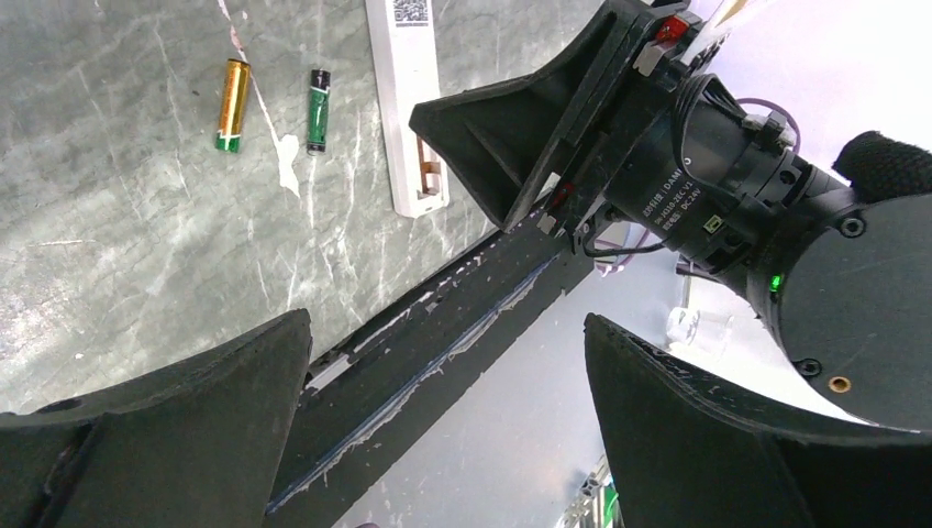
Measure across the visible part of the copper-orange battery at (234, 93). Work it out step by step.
Real size ≈ 4.2 cm
Edge pixels: (226, 151), (240, 61)
Apparent size = sqrt((240 - 226)^2 + (151 - 61)^2) = 91 px
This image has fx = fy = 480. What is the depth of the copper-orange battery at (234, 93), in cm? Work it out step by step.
Depth = focal length * real size / apparent size = 480 * 4.2 / 91 = 22.2 cm
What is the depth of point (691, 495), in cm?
8.0
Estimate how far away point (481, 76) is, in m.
0.355
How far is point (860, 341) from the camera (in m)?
0.112
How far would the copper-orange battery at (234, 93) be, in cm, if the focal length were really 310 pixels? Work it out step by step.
Depth = focal length * real size / apparent size = 310 * 4.2 / 91 = 14.3 cm
